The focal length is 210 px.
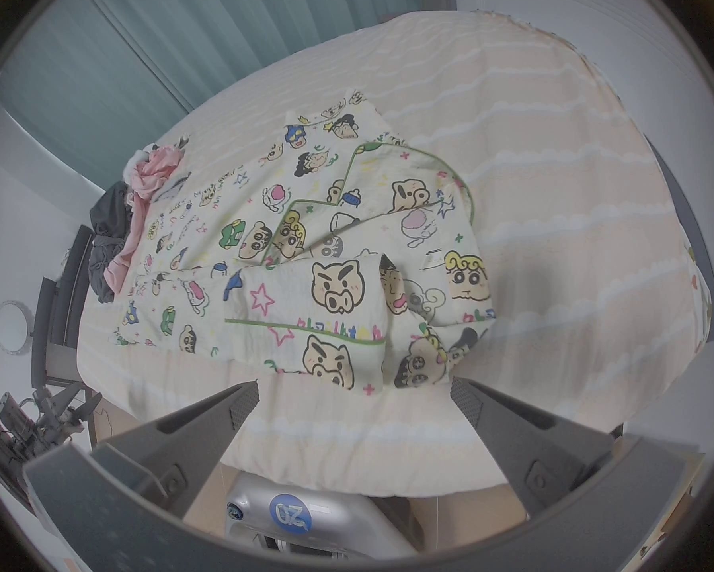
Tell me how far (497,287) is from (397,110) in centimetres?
28.6

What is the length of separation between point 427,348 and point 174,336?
309 millimetres

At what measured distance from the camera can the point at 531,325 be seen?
0.433ft

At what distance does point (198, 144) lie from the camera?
453 millimetres

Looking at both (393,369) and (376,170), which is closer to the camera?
(393,369)

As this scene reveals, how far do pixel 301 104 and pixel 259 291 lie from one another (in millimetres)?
430

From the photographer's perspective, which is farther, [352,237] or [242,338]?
[352,237]

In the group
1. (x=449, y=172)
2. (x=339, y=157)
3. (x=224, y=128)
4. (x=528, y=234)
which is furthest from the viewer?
(x=224, y=128)

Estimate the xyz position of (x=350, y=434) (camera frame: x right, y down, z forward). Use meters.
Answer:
(-0.005, 0.127, 0.154)

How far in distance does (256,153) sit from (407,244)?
331 millimetres

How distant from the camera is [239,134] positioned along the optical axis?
372 mm

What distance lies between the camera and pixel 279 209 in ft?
0.811

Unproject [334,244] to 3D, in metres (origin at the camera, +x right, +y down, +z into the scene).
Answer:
(-0.024, -0.043, 0.212)

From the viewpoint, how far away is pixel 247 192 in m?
0.264

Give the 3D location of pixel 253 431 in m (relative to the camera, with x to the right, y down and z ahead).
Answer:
(-0.106, 0.152, 0.172)

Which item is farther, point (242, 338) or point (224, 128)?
point (224, 128)

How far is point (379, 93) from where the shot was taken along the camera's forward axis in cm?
27.0

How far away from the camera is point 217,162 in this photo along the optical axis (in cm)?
35.0

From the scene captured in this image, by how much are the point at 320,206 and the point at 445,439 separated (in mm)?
240

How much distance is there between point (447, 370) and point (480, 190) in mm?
166

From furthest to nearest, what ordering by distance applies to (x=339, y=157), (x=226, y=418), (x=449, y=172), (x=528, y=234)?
(x=339, y=157), (x=449, y=172), (x=528, y=234), (x=226, y=418)

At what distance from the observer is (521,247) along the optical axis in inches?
5.69

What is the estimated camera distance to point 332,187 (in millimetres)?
221
